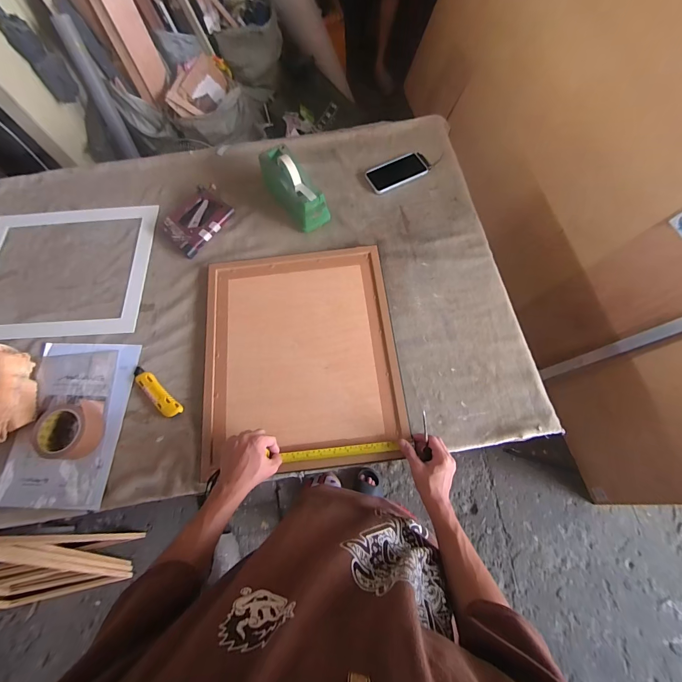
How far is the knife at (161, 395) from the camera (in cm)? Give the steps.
Opposite edges: (135, 369), (178, 415)
Real size across the line of sight ~ 13.3 cm
Size in the image = sqrt((178 - 135)**2 + (415 - 369)**2) = 63 px
Focal length ~ 330 px
Depth = focal length * real size / size in the image = 330 * 13.3 / 63 = 69.7 cm
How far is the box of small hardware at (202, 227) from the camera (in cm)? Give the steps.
Opposite edges: (173, 243), (219, 197)
Real size across the line of sight ~ 16.5 cm
Size in the image = sqrt((219 - 173)**2 + (243 - 197)**2) = 65 px
Depth = focal length * real size / size in the image = 330 * 16.5 / 65 = 83.8 cm
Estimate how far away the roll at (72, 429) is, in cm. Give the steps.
Opposite edges: (33, 429), (104, 429)
Real size across the line of sight ~ 14.0 cm
Size in the image = 104 - 33 = 71 px
Depth = focal length * real size / size in the image = 330 * 14.0 / 71 = 65.1 cm
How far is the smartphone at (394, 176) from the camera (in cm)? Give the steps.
Opposite edges: (369, 184), (426, 159)
Real size across the line of sight ~ 16.9 cm
Size in the image = sqrt((426 - 369)**2 + (184 - 159)**2) = 62 px
Depth = focal length * real size / size in the image = 330 * 16.9 / 62 = 90.0 cm
